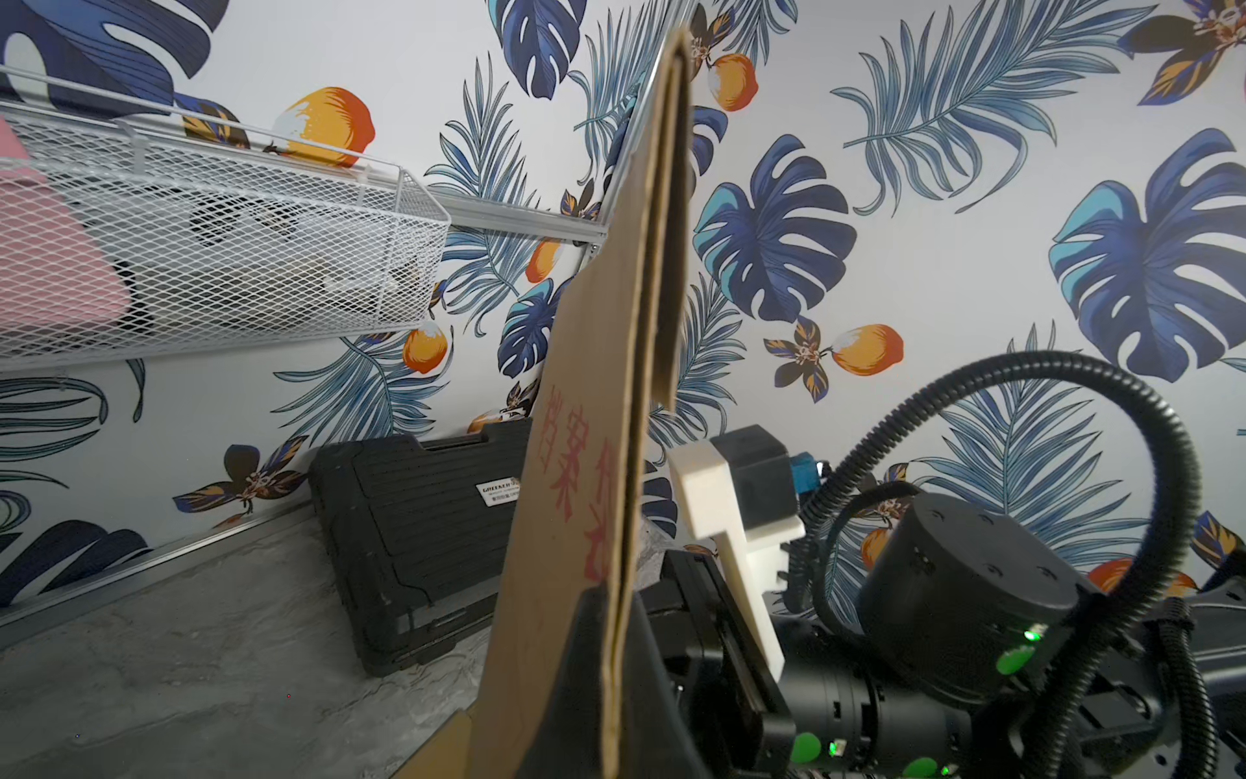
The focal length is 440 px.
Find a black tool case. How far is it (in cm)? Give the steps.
Position in the image: (413, 504)
Edge pixels: (418, 441), (447, 652)
Apparent size = sqrt((447 - 418)**2 + (652 - 441)**2) = 213 px
Real size ~ 26.3 cm
Distance from the camera = focal length * real size / apparent size = 440 * 26.3 / 213 = 54.3 cm
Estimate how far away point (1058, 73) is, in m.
0.506
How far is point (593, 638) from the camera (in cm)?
7.6
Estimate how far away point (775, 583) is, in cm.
17.6
